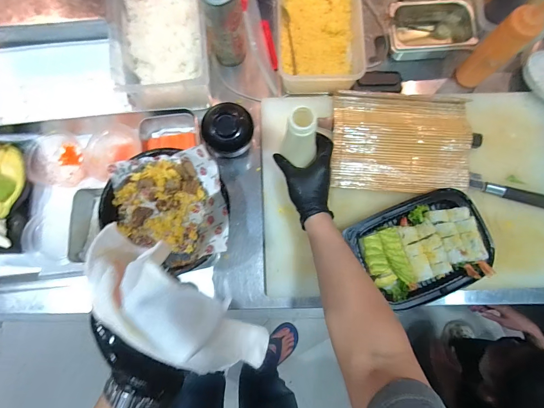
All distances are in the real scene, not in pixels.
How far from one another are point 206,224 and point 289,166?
174 mm

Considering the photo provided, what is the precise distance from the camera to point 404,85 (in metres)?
0.638

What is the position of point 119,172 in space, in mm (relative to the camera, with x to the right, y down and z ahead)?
(-256, -52, 507)

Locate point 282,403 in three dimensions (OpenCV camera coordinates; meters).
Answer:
(0.031, 0.567, 0.823)

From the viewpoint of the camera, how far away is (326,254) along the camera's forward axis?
1.436ft

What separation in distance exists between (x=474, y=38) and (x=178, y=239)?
66.8 centimetres

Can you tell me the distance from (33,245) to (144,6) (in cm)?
49.3

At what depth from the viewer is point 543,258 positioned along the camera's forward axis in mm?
545

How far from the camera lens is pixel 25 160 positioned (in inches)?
21.86

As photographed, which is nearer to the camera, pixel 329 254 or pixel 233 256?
pixel 329 254

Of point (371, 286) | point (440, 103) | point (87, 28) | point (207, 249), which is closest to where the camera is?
point (371, 286)

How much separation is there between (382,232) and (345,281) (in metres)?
0.160

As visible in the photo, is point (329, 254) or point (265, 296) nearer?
point (329, 254)

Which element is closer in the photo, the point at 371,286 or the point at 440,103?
the point at 371,286

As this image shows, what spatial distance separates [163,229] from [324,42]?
481 millimetres

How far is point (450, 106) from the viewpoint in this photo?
586 millimetres

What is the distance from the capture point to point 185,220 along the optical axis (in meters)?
0.516

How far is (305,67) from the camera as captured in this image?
0.605 meters

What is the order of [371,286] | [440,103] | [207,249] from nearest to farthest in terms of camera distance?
[371,286], [207,249], [440,103]

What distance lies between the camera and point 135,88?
0.533 meters

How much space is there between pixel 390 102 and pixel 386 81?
0.167 ft

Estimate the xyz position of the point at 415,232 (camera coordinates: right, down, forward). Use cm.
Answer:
(25.7, 5.3, 53.0)

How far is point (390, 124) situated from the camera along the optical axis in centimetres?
59.0
